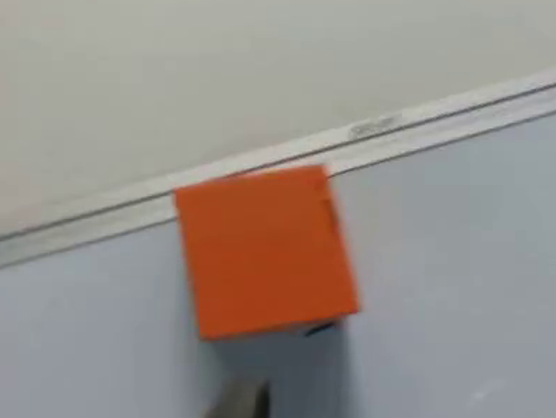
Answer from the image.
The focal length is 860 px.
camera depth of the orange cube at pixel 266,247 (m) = 0.273
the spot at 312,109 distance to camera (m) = 0.345
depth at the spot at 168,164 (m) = 0.336
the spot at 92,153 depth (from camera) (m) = 0.337
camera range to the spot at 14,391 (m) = 0.310
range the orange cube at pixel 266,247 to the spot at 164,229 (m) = 0.067
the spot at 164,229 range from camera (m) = 0.326
